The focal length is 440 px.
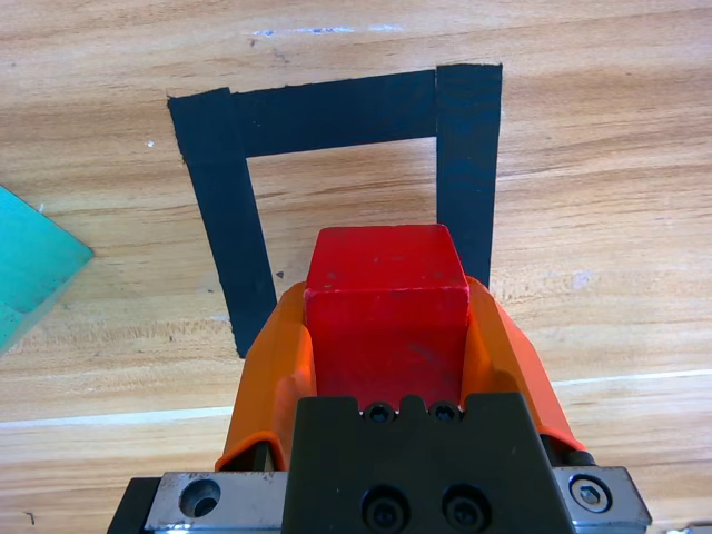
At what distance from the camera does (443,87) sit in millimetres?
133

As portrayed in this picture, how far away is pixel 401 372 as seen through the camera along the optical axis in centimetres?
11.8

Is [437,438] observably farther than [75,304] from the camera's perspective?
No

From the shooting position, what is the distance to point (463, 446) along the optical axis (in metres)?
0.064

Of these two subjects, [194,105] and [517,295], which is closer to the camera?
[194,105]

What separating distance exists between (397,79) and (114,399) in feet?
0.586

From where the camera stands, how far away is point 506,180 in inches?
5.80

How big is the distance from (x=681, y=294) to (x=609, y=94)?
88mm

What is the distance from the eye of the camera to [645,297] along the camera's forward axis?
17.0cm

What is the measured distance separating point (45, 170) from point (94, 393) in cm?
10.1

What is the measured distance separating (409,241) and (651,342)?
0.413 feet

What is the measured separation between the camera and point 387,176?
146 millimetres

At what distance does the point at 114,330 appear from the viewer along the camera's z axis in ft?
0.578

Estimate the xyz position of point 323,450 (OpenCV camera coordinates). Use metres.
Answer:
(-0.005, 0.027, 0.065)

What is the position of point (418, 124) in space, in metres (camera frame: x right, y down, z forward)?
(0.020, -0.046, 0.138)

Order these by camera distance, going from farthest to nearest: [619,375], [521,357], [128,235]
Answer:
[619,375], [128,235], [521,357]

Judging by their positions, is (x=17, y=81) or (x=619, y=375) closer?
(x=17, y=81)

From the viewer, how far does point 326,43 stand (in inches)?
5.00

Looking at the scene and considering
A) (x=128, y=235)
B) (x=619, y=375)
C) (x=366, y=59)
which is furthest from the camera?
(x=619, y=375)

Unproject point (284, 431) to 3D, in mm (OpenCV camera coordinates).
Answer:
(-14, 31, 85)

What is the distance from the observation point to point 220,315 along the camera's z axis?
173 millimetres

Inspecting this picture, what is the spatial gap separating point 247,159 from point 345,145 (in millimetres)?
32
